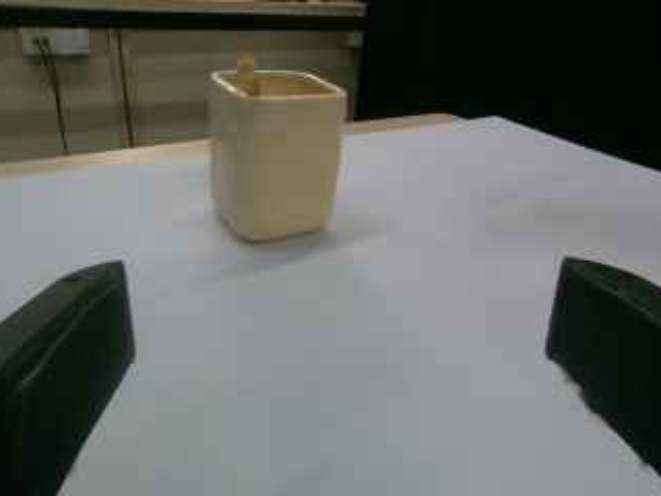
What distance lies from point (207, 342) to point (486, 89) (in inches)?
52.53

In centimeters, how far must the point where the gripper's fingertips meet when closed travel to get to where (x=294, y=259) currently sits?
21.6

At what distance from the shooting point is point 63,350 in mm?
63

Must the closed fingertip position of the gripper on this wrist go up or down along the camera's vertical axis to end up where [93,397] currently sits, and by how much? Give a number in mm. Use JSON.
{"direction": "down", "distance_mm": 19}

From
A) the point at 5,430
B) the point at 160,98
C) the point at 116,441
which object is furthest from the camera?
the point at 160,98

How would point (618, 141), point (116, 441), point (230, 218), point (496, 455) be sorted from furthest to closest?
1. point (618, 141)
2. point (230, 218)
3. point (496, 455)
4. point (116, 441)

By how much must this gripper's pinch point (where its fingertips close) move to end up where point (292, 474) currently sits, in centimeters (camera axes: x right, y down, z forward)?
(-1.8, 8.9, 7.4)

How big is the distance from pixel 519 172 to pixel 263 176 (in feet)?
1.17

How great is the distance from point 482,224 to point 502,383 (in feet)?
0.63

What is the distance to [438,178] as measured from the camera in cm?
49.3

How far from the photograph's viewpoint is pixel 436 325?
0.28 meters

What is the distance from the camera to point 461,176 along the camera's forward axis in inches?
19.87

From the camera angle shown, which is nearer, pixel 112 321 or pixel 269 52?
pixel 112 321

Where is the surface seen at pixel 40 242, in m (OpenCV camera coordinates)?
(-0.208, -0.004, 0.303)

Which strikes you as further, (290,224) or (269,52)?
(269,52)

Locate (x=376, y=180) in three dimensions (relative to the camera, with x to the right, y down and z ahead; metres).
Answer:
(0.047, -0.069, 0.467)

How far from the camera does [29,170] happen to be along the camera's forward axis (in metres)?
0.44

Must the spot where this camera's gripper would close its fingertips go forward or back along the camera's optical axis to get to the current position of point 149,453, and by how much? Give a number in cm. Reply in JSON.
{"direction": "forward", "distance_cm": 7.2}

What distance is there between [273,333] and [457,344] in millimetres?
109

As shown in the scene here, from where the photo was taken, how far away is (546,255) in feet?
1.24

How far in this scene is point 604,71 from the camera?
107.2cm

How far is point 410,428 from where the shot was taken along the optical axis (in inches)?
8.49

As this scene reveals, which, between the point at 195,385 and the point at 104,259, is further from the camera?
the point at 104,259

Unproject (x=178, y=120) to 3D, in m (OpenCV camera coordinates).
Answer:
(-0.534, -0.446, 1.526)

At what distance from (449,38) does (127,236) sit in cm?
138.3

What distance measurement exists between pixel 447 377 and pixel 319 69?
175.4 centimetres

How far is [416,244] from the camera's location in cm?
36.7
